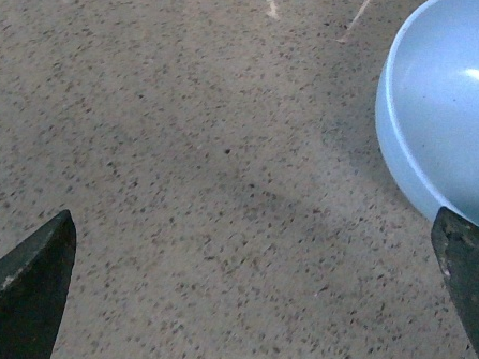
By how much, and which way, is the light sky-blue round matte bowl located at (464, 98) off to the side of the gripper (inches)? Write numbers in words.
Right five inches

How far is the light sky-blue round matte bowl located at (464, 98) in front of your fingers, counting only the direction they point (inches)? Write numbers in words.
Six inches

